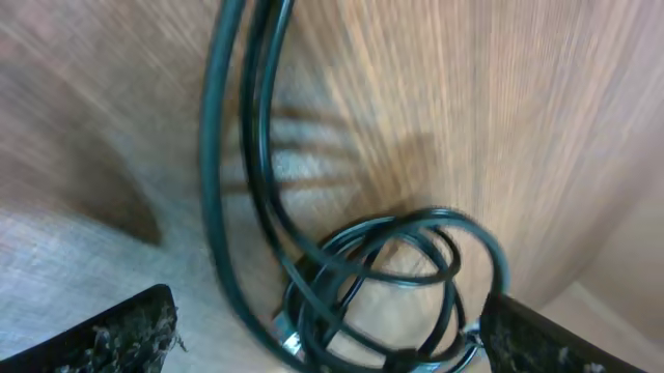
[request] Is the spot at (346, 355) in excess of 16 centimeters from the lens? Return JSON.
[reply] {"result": true}
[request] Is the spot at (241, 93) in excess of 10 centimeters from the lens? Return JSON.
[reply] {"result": false}
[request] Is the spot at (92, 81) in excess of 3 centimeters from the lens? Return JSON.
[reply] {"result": true}
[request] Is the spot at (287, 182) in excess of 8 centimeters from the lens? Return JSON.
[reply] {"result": true}
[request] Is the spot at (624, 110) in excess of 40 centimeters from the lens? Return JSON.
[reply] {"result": false}
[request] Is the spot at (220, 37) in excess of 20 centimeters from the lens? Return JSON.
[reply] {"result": false}
